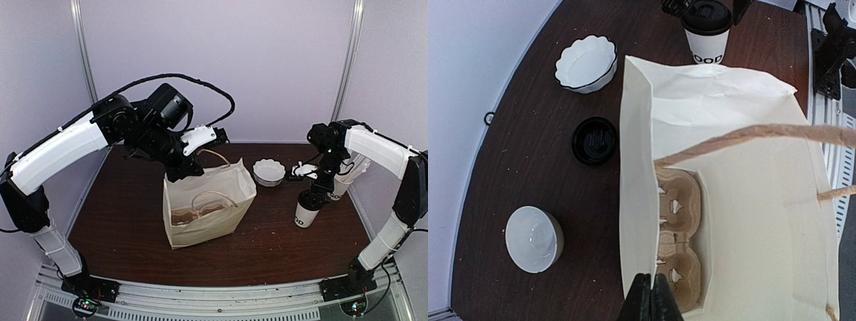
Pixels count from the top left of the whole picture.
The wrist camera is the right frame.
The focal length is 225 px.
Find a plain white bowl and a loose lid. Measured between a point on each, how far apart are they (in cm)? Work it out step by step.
Plain white bowl: pixel (532, 238), depth ≈ 37.7 cm
Loose lid: pixel (594, 141), depth ≈ 40.4 cm
Offset across the image ≈ 22.1 cm
Depth offset = 40.4 - 37.7 = 2.7 cm
Distance = √(offset across the image² + depth offset²) = √(22.1² + 2.7²) = 22.3 cm
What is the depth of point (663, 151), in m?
0.230
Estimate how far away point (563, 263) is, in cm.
38.0
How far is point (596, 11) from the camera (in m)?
0.494
